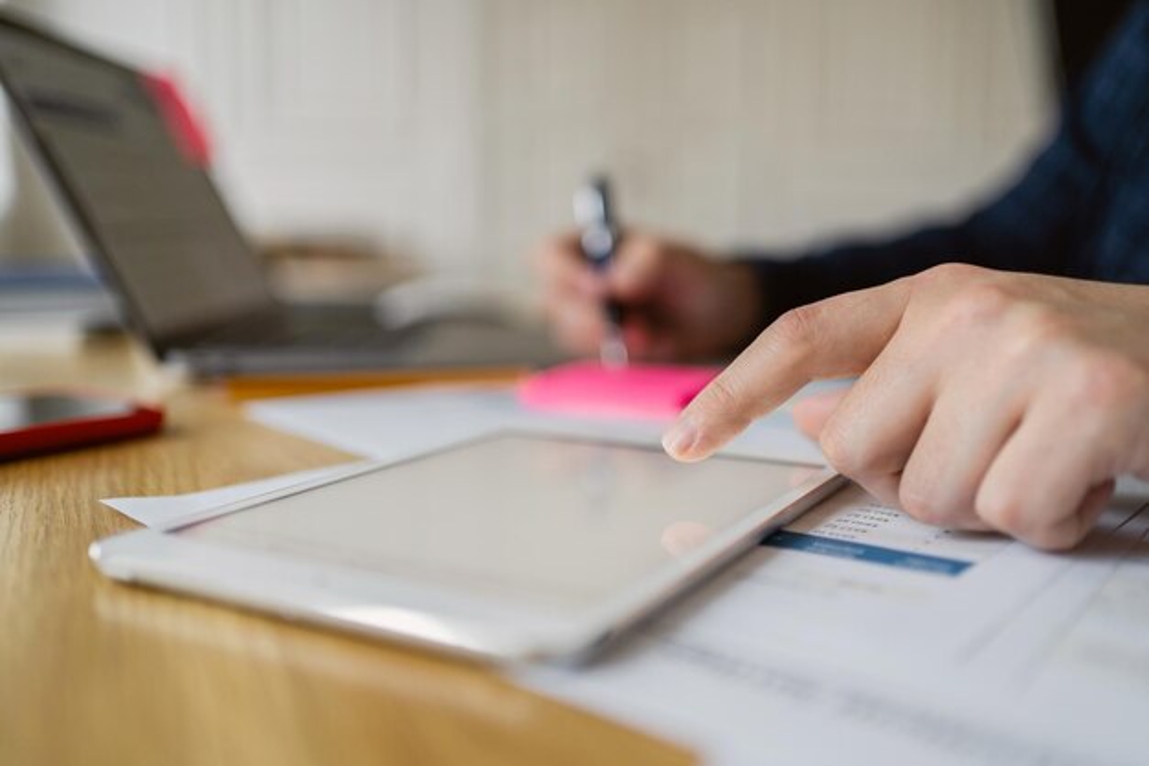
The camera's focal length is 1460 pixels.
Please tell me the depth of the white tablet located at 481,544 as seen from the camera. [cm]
I'd estimate 41.9cm.
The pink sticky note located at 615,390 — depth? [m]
The pink sticky note located at 615,390 sits about 0.589m away.
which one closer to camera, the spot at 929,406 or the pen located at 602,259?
I'd say the spot at 929,406.
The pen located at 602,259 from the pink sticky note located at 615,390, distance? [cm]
It's about 14.5cm.
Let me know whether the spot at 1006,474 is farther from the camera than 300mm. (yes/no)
Yes
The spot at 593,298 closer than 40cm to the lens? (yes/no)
No
